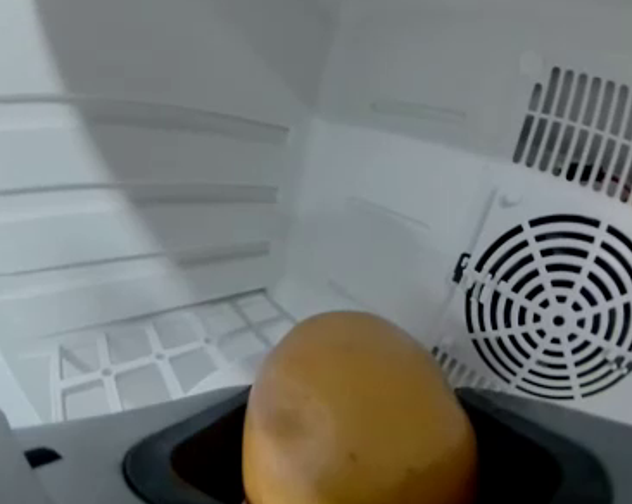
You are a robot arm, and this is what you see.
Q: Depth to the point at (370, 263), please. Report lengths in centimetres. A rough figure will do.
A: 15 cm.
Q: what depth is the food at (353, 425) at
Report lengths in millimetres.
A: 70 mm.
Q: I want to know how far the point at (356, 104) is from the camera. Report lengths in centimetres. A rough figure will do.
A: The depth is 14 cm.
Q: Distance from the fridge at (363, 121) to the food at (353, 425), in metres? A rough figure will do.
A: About 0.15 m.
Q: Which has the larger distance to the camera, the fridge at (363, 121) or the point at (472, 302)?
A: That's the fridge at (363, 121).
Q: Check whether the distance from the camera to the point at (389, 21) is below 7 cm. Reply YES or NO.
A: NO
